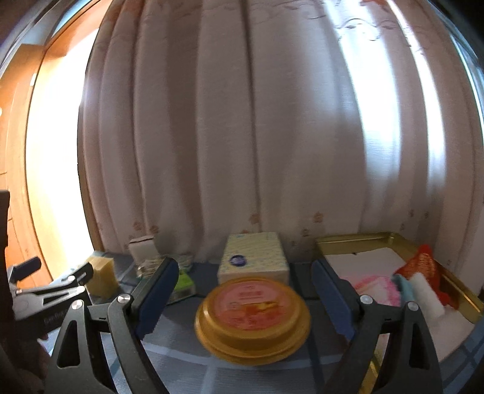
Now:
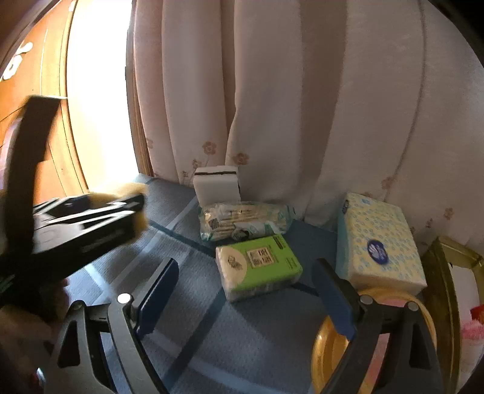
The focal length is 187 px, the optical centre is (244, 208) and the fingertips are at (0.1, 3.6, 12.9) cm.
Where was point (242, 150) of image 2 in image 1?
[153, 224]
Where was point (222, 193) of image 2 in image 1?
[147, 252]
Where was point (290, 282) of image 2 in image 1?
[190, 294]
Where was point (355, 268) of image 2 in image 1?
[219, 272]
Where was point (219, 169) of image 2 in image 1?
[143, 238]
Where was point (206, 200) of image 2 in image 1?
[138, 258]
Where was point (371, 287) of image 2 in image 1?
[232, 280]
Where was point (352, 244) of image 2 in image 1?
[220, 261]
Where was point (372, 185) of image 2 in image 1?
[244, 224]
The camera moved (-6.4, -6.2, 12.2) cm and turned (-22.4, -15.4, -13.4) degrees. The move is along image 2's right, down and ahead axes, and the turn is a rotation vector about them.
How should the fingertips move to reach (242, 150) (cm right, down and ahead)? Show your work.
Match in image 1: (153, 224)
Lens distortion: too large to triangulate
Estimated depth ≈ 20.4 cm
Right of the camera ≈ -0.2 cm
Down from the camera ≈ -6.5 cm
Offset = (right, down, depth) − fingertips = (-0.2, -6.5, 20.4) − (0.1, 3.6, 12.9) = (-0.3, -10.1, 7.5) cm
Between the fingers? no
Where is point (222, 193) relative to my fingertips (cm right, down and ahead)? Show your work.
Match in image 1: (147, 252)
Lens distortion: too large to triangulate
Estimated depth ≈ 21.9 cm
Right of the camera = (x − centre x) × depth / focal length = (222 − 244) × 21.9 / 187 = -2.6 cm
Down from the camera = (y − centre y) × depth / focal length = (193 − 208) × 21.9 / 187 = -1.8 cm
Offset = (right, down, depth) − fingertips = (-2.6, -1.8, 21.9) − (0.1, 3.6, 12.9) = (-2.7, -5.4, 9.0) cm
Between the fingers? no
